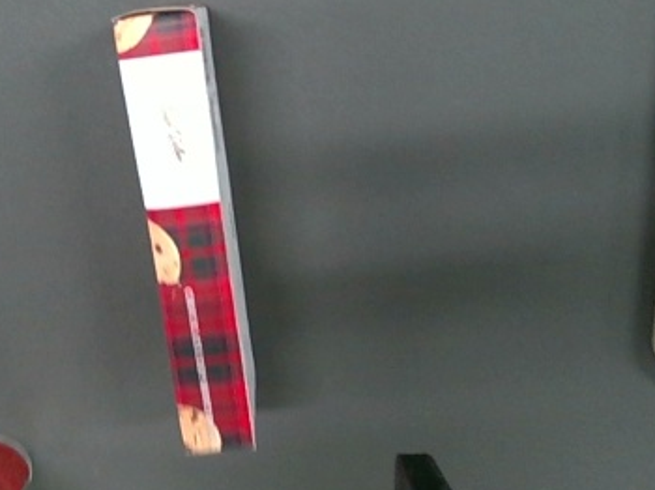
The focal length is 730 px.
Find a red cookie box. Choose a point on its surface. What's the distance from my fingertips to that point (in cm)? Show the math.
Where the fingertips would meet: at (177, 459), depth ≈ 16.3 cm
Red cookie box: at (188, 238), depth ≈ 35.8 cm
Ahead = object depth − fingertip depth = 35.8 − 16.3 = 19.5 cm
Right of the fingertips ≈ -0.9 cm
Down from the fingertips ≈ -4.7 cm
Total distance = √(ahead² + right² + down²) = √(19.5² + (-0.9)² + (-4.7)²) = 20.1 cm
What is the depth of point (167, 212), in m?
0.354
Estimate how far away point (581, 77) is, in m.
0.412
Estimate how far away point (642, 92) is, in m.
0.414
